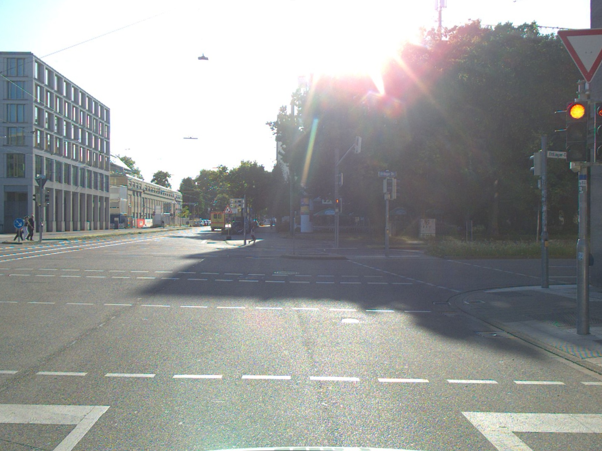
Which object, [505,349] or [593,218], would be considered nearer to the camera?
[505,349]

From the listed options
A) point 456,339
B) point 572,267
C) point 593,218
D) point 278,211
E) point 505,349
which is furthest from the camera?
point 278,211

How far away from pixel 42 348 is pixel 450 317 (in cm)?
672

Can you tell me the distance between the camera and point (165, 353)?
23.8 feet

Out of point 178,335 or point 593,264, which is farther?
point 593,264

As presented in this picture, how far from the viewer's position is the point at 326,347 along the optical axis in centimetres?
784

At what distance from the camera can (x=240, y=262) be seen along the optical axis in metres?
22.7

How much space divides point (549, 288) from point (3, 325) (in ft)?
37.5

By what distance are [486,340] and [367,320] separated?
82.9 inches

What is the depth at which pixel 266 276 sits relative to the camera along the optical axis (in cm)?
1756

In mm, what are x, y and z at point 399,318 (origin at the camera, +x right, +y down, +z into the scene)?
(1682, 1517, 10391)

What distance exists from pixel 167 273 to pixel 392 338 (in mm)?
10754

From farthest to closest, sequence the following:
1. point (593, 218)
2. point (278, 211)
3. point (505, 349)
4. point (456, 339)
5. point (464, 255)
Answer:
point (278, 211) → point (464, 255) → point (593, 218) → point (456, 339) → point (505, 349)

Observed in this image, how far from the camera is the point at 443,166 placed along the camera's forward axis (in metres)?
42.6

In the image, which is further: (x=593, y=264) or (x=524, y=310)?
(x=593, y=264)

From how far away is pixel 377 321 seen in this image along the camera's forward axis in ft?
33.5

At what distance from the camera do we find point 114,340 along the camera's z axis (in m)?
7.89

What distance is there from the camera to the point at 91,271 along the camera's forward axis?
59.4ft

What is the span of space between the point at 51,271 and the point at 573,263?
17653mm

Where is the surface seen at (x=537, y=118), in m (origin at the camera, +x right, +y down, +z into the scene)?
(17.77, -7.69, 46.00)

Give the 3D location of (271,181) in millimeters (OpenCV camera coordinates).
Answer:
(-3842, -5379, 78059)

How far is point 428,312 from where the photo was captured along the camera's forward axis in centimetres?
1124

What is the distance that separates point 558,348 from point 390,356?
7.57 feet
